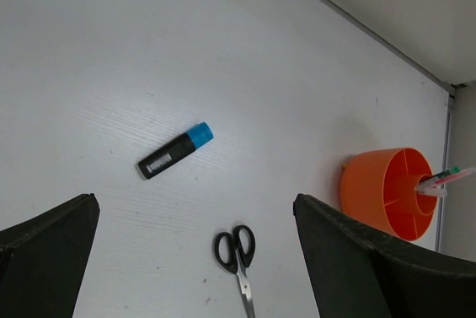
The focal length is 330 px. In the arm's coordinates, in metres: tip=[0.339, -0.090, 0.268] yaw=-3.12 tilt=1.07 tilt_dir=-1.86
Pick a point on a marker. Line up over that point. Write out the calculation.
Marker: pixel (175, 151)
Going straight down, the gripper lands at: (92, 198)
Offset right in the picture ≈ 0.094 m
Offset up in the picture ≈ 0.058 m
Picture right, in the arm's axes = (cos(yaw), sin(yaw)) = (cos(-3.12), sin(-3.12)) = (-1.000, -0.022)
Picture up, in the arm's axes = (-sin(yaw), cos(yaw)) = (0.022, -1.000)
Move = offset right × picture right + offset up × picture up = 0.094 × (-1.000, -0.022) + 0.058 × (0.022, -1.000) = (-0.093, -0.060) m
Goal = tip + move = (0.339, -0.090) + (-0.093, -0.060) = (0.246, -0.150) m
Length of the move = √((-0.093)² + (-0.060)²) = 0.111 m
Lined up before the move (within 0.02 m)? 0.111 ≥ 0.02, so no
